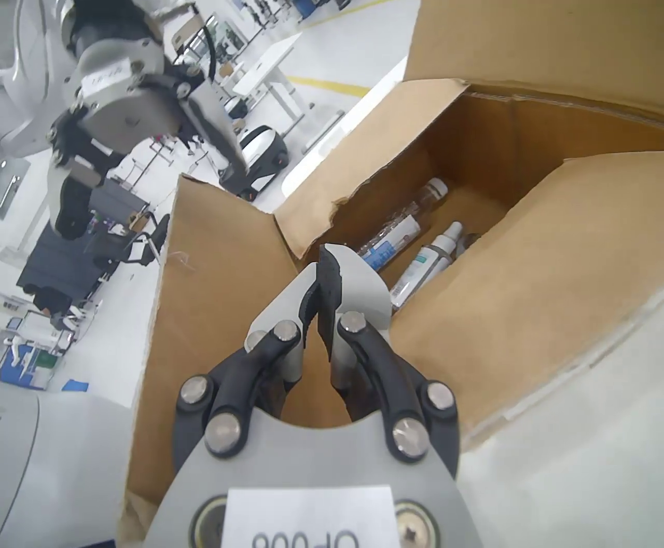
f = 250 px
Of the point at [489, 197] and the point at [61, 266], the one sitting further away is the point at [61, 266].
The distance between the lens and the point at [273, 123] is 2.93 metres.
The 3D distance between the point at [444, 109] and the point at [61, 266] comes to 5.90 metres.
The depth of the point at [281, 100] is 2.34 metres.
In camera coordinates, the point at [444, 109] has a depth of 0.21 metres.
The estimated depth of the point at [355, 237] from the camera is 0.37 metres.
